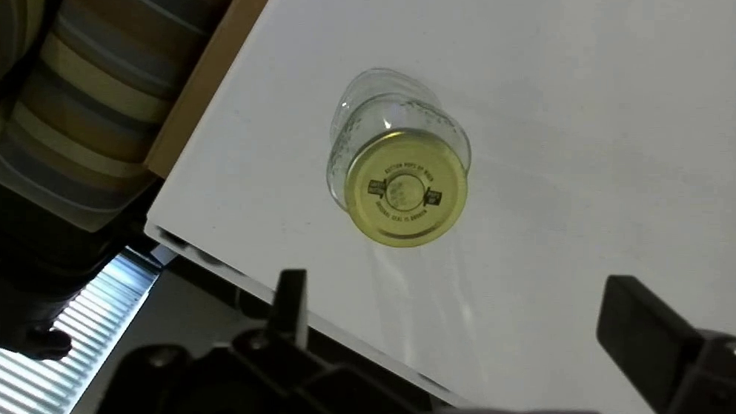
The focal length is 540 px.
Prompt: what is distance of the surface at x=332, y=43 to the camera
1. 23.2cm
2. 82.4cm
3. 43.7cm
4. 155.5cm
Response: 3

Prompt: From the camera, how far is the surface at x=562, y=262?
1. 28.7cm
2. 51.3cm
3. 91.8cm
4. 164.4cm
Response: 2

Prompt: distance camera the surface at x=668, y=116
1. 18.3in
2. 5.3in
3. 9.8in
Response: 1

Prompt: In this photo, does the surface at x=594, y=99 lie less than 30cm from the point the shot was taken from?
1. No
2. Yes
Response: 1

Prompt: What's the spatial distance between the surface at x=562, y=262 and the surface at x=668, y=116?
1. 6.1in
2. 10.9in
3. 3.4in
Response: 1

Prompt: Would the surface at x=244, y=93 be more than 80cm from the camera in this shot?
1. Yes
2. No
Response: 2

